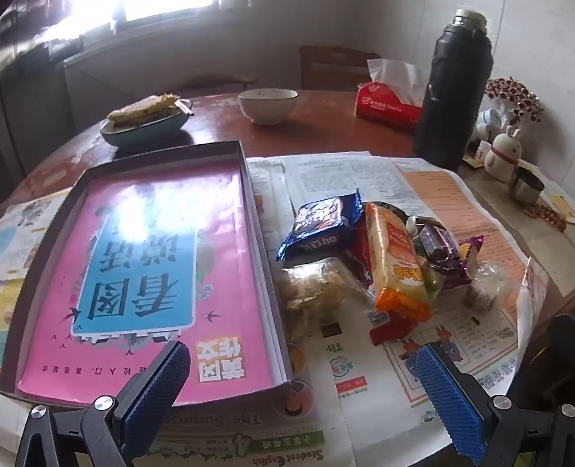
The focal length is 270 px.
Of the spot at 104,397 and the spot at 180,350, the one farther from the camera is the spot at 180,350.
Of the tray at 215,235 and the spot at 194,81, the shallower in depth is the tray at 215,235.
Measured in 3D, the distance from the spot at 382,307 to the tray at 215,235 is 0.16 m.
In this image, the depth of the spot at 204,81 is roughly 1.15 m.
